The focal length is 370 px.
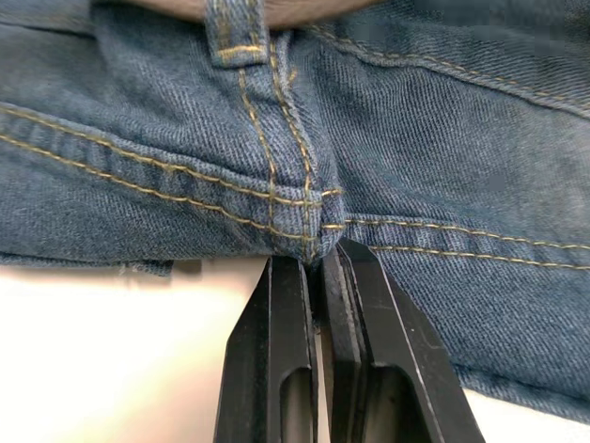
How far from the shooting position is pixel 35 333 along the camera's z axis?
4.11 inches

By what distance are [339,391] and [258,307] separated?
0.02 meters

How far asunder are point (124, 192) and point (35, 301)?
5.0cm

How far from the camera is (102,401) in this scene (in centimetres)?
10.1

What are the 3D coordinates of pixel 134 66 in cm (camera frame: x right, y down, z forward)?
(-3.9, -3.8, 8.9)

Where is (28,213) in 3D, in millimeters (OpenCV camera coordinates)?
(-72, -2, 97)

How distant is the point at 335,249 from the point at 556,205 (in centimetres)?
6.6

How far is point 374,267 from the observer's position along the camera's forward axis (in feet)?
0.25

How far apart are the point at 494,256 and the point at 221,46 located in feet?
0.28

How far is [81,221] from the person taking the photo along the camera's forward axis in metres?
0.09

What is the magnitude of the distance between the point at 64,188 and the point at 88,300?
0.111 feet

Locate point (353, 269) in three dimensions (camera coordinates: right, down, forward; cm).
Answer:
(1.2, 1.0, 7.5)

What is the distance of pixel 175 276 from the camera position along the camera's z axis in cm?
10.6

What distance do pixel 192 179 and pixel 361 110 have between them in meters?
0.05

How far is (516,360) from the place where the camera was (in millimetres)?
86

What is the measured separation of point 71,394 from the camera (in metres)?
0.10

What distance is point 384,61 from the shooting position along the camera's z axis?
3.95 inches

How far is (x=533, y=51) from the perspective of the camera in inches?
4.13
